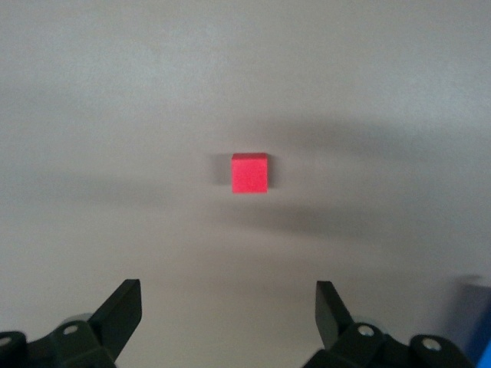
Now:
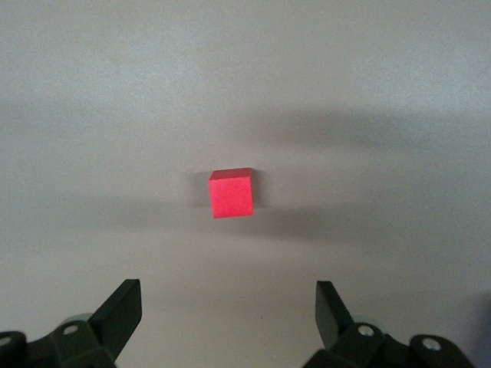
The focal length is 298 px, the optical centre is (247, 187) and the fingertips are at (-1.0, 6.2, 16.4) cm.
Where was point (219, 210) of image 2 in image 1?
[237, 186]
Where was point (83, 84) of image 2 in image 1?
[125, 69]
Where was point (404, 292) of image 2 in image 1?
[390, 277]
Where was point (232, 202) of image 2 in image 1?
[250, 180]
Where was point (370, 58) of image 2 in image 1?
[375, 65]
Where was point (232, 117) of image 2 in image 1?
[253, 108]
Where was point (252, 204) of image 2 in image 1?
[266, 183]
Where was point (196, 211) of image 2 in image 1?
[214, 188]
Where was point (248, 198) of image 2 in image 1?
[264, 178]
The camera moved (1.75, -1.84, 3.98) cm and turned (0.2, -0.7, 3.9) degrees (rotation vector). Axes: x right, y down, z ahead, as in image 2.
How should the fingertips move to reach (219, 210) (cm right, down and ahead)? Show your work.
Match in image 1: (237, 186)
Lens distortion: small
With the camera's turn undone = (237, 186) rotated by (-0.2, 0.7, -3.9) degrees = (241, 188)
Shift in x = 241 - 219 = 22 px
Pixels from centre = 241 - 247 = -6 px
Depth = (focal length × move right - pixels from centre × move ahead) / shift = (298 × 1.75 - (-6) × 3.98) / 22 = (521.5 - (-23.88)) / 22 = 545.38 / 22 = 24.8 cm
Right of the camera = (x - centre x) × depth / focal length = (219 - 247) × 24.8 / 298 = -2.3 cm
Down from the camera = (y - centre y) × depth / focal length = (210 - 187) × 24.8 / 298 = 1.9 cm
From the fingertips = (right, down, depth) - fingertips = (-2.3, 1.9, 24.8) - (-1.0, 6.2, 16.4) = (-1.3, -4.3, 8.4) cm
Between the fingers? no
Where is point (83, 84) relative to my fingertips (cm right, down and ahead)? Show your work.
Match in image 1: (125, 69)
Lens distortion: small
With the camera's turn undone = (125, 69) rotated by (-0.2, 0.7, -3.9) degrees = (122, 79)
Shift in x = 122 - 83 = 39 px
Pixels from centre = 122 - 247 = -125 px
Depth = (focal length × move right - pixels from centre × move ahead) / shift = (298 × 1.75 - (-125) × 3.98) / 39 = (521.5 - (-497.5)) / 39 = 1019 / 39 = 26.1 cm
Right of the camera ≈ -14.5 cm
Down from the camera ≈ -9.1 cm
From the fingertips = (right, down, depth) - fingertips = (-14.5, -9.1, 26.1) - (-1.0, 6.2, 16.4) = (-13.5, -15.3, 9.7) cm
Between the fingers? no
